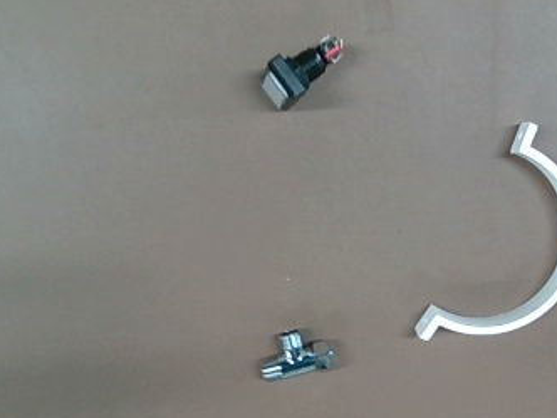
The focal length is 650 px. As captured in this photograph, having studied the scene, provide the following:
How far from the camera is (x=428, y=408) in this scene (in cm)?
53.8

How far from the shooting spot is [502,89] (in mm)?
513

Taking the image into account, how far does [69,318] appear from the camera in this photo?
1.777 ft

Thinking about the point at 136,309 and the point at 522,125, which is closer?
the point at 522,125

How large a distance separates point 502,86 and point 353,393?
28.2 cm

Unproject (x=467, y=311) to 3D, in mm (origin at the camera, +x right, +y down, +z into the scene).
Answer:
(159, 86, 529)

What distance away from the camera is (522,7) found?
0.507m

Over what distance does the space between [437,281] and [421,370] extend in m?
0.077

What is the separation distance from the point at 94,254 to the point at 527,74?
14.82 inches

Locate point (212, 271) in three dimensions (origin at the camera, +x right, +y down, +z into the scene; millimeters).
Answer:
(-52, 51, 534)

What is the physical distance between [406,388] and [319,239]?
0.148 meters

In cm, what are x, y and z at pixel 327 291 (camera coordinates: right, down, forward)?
(4.2, 6.8, 53.2)

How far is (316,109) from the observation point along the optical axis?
20.47 inches

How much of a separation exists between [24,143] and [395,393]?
1.183ft

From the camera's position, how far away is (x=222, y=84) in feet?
1.709

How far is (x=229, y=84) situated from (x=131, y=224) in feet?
0.443

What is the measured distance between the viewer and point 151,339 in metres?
0.541

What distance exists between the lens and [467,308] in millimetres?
529

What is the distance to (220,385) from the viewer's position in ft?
1.778
